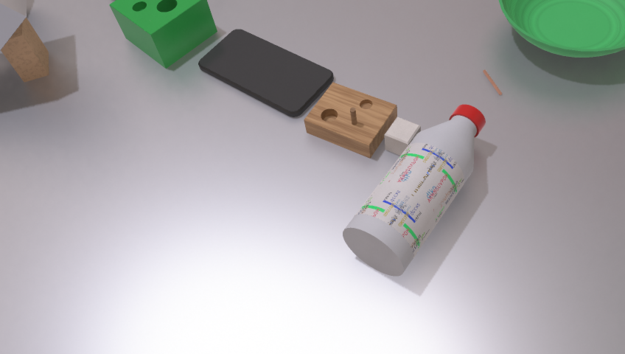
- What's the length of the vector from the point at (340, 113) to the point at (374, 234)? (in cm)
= 16.6
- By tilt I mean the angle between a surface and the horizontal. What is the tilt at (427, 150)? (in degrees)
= 7
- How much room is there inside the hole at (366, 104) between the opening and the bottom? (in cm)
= 0.5
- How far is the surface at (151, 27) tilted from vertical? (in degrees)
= 90
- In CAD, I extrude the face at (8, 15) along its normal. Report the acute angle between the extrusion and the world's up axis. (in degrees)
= 90
